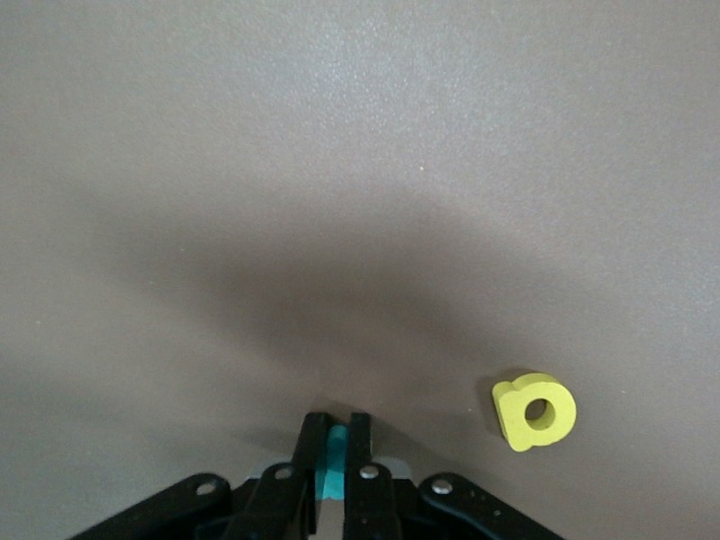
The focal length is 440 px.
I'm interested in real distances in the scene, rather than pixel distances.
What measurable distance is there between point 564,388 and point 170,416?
0.462 feet

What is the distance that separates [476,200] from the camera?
0.465ft

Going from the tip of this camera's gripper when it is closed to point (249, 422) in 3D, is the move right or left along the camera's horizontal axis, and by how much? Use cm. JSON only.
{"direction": "left", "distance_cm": 3.2}

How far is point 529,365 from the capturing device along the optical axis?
0.15 metres

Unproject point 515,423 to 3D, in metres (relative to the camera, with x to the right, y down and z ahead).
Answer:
(0.053, 0.052, 0.151)

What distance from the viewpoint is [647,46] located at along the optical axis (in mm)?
131

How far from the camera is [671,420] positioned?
15.7 centimetres

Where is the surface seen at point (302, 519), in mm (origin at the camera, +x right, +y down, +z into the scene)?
(-16, 65, 115)

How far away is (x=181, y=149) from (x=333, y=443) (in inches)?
4.36

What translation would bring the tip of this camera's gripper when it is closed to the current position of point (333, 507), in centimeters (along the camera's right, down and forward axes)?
(-0.1, 2.8, 0.3)

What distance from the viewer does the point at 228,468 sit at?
0.538ft

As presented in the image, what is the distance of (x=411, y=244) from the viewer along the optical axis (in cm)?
14.5

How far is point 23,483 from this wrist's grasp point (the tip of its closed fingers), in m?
0.12

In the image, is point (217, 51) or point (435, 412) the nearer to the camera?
point (217, 51)

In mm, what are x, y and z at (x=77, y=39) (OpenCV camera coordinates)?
(-88, -72, 133)

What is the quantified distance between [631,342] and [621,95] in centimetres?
8.3

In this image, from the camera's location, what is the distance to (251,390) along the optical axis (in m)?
0.16

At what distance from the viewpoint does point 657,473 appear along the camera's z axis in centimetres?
16.2

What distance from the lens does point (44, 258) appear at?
0.15 m

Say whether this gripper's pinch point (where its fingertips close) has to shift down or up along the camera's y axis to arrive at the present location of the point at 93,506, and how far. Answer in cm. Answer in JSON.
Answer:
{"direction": "down", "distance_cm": 2.8}

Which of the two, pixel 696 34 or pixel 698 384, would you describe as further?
pixel 698 384

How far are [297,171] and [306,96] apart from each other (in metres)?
0.02

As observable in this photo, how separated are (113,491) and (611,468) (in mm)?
190

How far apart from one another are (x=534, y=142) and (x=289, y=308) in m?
0.10
